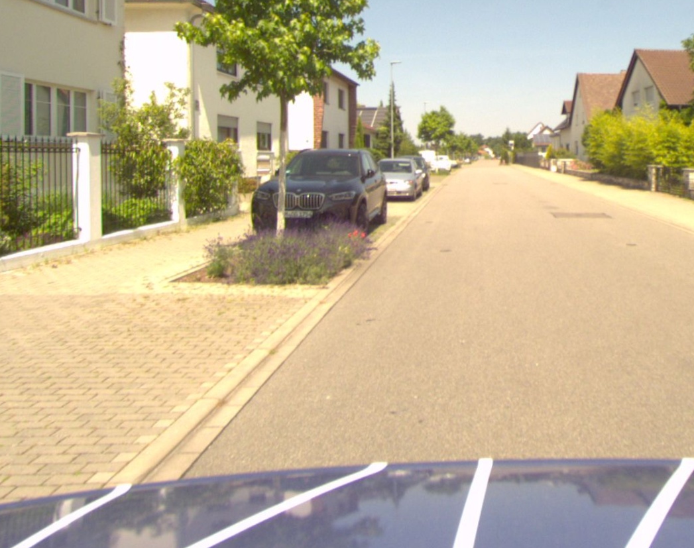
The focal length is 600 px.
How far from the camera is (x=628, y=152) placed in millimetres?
23764

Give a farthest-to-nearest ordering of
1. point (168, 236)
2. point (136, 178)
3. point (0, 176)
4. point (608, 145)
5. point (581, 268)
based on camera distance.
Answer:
1. point (608, 145)
2. point (136, 178)
3. point (168, 236)
4. point (0, 176)
5. point (581, 268)

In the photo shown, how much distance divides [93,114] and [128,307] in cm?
947

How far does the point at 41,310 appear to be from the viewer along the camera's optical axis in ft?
24.9

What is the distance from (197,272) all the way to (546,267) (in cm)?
495

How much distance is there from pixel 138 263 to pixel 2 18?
19.9ft

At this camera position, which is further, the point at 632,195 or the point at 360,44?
the point at 632,195

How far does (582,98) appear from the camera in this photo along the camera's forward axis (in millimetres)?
51987

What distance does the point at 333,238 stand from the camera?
351 inches

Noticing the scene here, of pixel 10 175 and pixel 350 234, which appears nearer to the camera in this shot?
pixel 350 234

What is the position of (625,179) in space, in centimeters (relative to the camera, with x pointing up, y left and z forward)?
(392, -1218, 2429)

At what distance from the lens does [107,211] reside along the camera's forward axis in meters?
12.9

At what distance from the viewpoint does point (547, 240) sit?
424 inches

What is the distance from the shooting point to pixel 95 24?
49.3 ft

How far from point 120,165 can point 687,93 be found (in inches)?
1187

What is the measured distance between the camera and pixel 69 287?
875 cm

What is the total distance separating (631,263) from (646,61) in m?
31.5

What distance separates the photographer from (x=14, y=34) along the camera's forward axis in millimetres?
12810

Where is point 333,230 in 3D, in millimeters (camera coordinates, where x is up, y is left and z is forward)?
(699, 123, 9796)

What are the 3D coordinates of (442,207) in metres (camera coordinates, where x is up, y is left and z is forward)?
(2.02, -3.06, 18.61)

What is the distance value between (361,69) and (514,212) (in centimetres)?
917

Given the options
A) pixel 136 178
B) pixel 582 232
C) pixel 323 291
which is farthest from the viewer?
pixel 136 178

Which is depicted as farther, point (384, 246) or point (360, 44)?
point (384, 246)
